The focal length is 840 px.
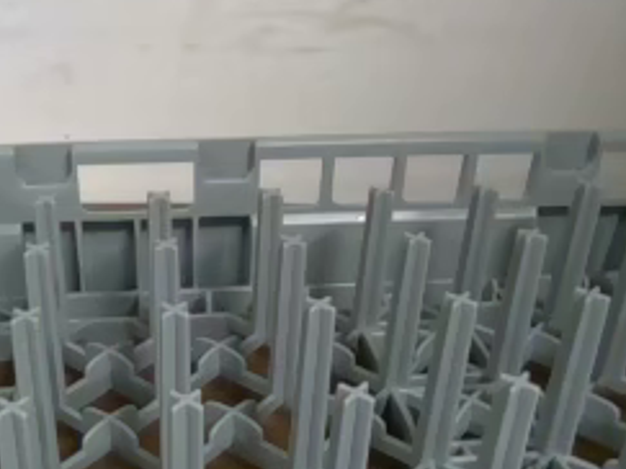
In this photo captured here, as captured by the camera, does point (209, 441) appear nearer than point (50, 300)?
Yes

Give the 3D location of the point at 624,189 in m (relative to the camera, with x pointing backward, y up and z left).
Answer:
(-0.508, 0.024, -0.174)

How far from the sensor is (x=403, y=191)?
0.475 metres

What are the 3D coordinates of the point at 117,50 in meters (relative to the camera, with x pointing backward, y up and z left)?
(-0.571, 0.126, 0.135)

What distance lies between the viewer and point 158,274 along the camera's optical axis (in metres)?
0.393

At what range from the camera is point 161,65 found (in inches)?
22.86

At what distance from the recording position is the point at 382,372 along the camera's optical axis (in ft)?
1.332

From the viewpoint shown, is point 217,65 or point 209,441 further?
point 217,65

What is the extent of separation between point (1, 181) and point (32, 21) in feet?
0.592

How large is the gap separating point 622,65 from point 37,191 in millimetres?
423

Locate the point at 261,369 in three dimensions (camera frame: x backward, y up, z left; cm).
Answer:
(-42.1, -6.9, 2.7)

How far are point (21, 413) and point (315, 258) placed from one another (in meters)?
0.253

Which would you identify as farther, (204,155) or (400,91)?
(400,91)

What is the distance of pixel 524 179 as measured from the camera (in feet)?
1.672

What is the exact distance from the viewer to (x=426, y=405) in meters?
0.356

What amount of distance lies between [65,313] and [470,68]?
0.340m

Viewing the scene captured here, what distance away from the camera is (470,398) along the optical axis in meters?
0.392

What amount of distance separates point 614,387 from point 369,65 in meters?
0.283

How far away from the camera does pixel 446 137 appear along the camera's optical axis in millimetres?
471

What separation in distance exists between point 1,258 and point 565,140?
31.3 cm

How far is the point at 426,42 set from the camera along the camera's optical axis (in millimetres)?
603

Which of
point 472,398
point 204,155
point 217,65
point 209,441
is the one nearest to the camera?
point 209,441

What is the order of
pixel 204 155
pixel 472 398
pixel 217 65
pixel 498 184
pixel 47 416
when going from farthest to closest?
1. pixel 217 65
2. pixel 498 184
3. pixel 204 155
4. pixel 472 398
5. pixel 47 416
